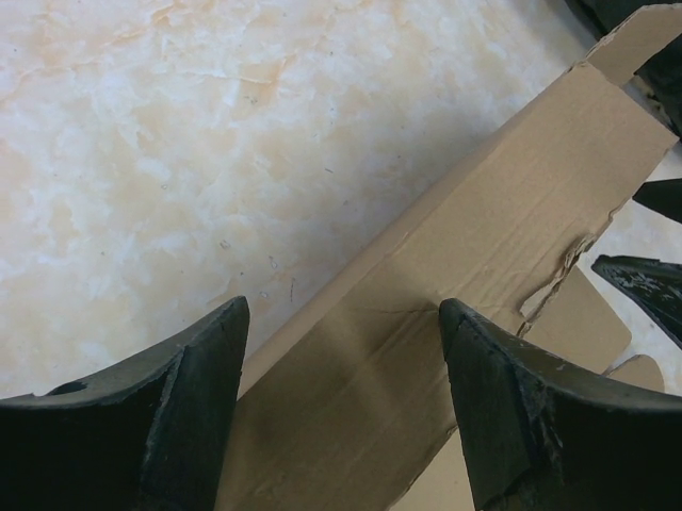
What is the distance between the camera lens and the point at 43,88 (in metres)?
0.295

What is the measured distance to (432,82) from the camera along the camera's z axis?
0.393m

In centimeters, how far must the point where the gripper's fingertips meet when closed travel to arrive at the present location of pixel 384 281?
1.7

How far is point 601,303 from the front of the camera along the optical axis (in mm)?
383

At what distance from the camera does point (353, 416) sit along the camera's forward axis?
0.469ft

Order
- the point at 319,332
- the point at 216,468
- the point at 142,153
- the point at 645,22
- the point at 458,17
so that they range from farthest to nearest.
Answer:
1. the point at 458,17
2. the point at 142,153
3. the point at 645,22
4. the point at 319,332
5. the point at 216,468

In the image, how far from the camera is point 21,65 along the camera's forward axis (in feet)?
0.965

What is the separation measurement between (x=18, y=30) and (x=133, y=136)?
10.7 cm

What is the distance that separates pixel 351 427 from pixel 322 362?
2.4 centimetres

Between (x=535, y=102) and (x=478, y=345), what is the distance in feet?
0.459

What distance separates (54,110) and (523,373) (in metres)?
0.349

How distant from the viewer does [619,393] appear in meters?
0.068

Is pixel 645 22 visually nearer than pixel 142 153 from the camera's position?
Yes

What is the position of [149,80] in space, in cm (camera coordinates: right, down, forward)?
(-15.2, -13.6, 31.8)

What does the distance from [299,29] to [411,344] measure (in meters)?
0.320

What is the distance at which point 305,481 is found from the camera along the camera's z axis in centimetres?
13.7

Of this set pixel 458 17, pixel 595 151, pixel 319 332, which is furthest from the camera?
pixel 458 17

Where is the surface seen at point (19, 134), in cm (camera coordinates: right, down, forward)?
(-22.7, -8.5, 28.6)

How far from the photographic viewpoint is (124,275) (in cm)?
29.0

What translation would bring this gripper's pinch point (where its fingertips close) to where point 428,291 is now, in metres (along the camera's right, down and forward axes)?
(0.030, -0.006, 0.007)

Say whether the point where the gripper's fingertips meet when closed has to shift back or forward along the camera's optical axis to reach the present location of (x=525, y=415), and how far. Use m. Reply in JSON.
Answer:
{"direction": "back", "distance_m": 0.070}

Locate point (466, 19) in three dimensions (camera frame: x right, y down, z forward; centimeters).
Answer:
(12.2, -24.0, 41.9)

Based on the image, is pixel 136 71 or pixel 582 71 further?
pixel 136 71

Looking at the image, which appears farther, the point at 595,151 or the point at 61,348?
the point at 61,348

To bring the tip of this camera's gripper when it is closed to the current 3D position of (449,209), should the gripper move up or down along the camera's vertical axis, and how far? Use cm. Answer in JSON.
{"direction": "up", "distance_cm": 3.8}

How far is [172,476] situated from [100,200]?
0.266 metres

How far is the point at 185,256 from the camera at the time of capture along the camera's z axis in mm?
305
